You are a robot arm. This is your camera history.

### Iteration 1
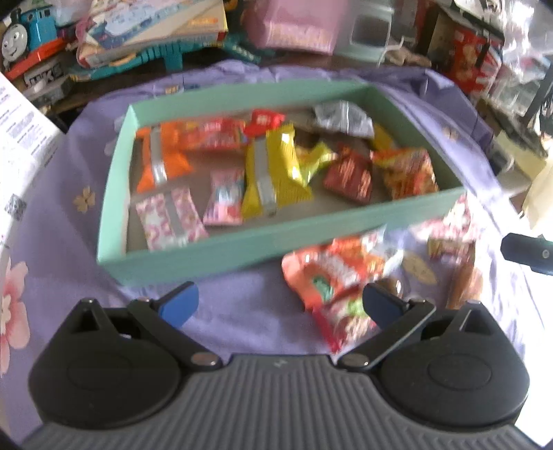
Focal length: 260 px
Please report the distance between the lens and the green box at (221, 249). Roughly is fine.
Roughly 19 centimeters.

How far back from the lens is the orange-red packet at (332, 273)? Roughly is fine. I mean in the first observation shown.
Roughly 22 centimeters.

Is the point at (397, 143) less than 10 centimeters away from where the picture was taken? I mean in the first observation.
No.


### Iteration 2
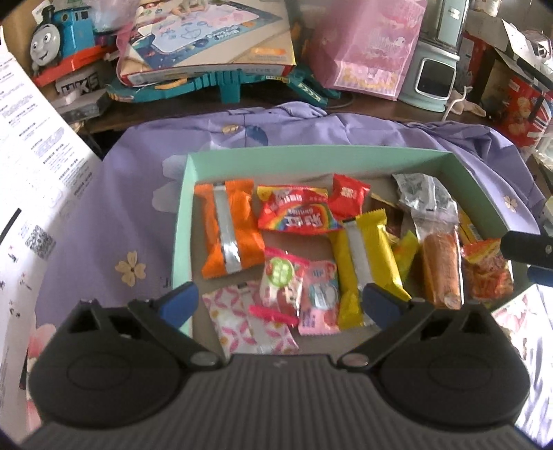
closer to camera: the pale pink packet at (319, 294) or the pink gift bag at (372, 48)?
The pale pink packet.

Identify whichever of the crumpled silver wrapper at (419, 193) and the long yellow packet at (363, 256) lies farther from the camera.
The crumpled silver wrapper.


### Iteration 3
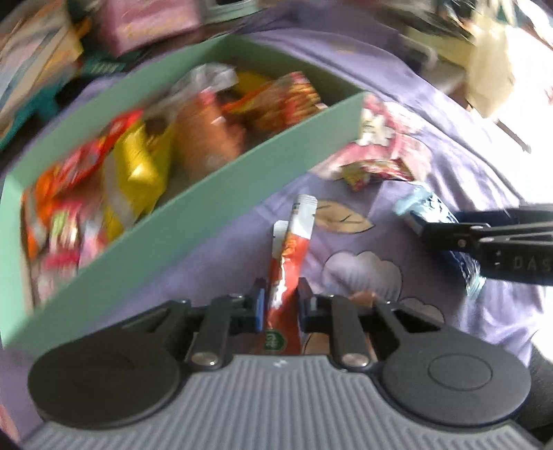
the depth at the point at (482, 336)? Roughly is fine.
Roughly 14 centimeters.

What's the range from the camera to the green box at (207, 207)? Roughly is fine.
Roughly 17 centimeters.

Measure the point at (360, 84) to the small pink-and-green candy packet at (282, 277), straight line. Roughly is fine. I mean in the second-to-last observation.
Roughly 45 centimeters.

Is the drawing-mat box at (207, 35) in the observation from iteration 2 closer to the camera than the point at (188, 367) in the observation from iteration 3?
No.

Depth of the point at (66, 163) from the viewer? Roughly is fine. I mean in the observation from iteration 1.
Roughly 29 centimeters.

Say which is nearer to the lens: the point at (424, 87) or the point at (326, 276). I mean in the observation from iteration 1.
The point at (326, 276).

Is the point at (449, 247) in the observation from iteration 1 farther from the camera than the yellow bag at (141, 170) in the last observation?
Yes.

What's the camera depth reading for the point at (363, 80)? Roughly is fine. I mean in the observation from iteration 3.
Roughly 31 centimeters.

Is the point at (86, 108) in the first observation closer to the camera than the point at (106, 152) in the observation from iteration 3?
No.

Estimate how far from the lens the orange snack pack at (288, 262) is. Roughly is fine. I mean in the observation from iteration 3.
Roughly 14 centimeters.

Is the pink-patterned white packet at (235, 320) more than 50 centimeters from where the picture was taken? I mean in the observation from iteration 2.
No.

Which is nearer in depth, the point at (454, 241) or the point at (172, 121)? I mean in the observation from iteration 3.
The point at (454, 241).

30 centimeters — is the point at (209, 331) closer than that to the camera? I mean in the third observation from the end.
Yes.

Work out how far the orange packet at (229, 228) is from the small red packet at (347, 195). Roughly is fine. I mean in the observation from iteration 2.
Roughly 14 centimeters.

